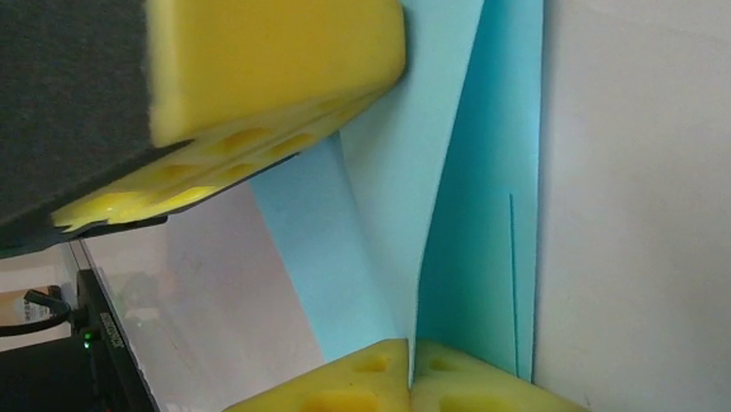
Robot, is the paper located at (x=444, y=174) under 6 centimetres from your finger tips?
yes
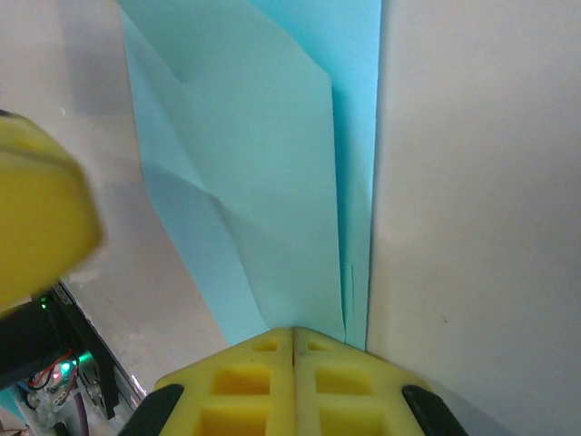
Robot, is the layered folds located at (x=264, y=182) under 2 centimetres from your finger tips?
no
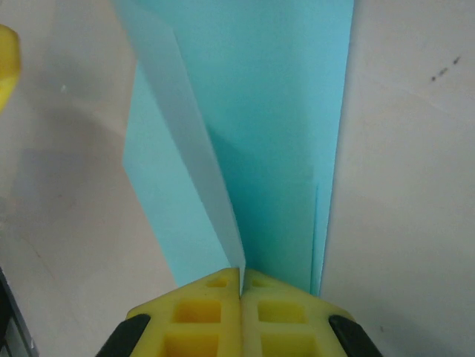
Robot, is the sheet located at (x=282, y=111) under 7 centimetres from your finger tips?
yes
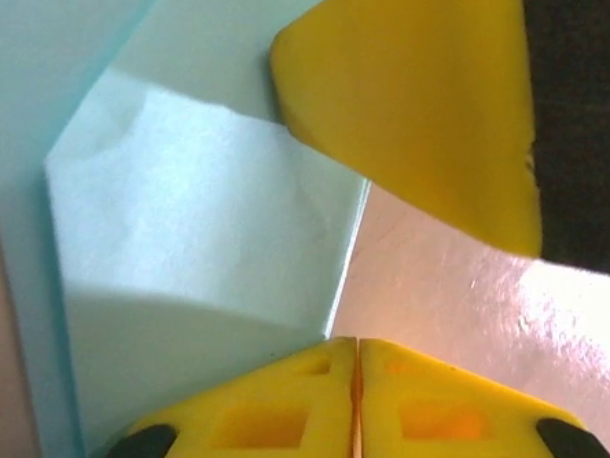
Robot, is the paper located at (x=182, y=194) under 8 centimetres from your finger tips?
yes
